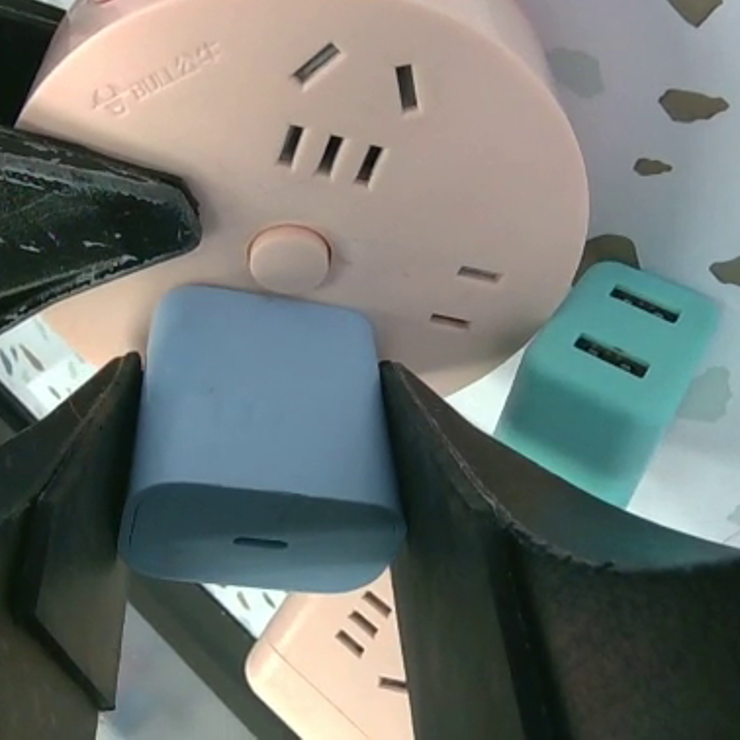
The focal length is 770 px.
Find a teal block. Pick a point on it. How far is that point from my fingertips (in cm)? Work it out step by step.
Where the fingertips would meet: at (262, 375), depth ≈ 14.9 cm
Teal block: at (605, 376), depth ≈ 13.4 cm
Forward = object depth − fingertip depth = 13.4 − 14.9 = -1.5 cm
Right of the fingertips ≈ 6.0 cm
Down from the fingertips ≈ -0.1 cm
Distance = √(forward² + right² + down²) = √((-1.5)² + 6.0² + (-0.1)²) = 6.2 cm
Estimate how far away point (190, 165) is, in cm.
12.1
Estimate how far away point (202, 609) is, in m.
0.436
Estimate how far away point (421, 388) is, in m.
0.125
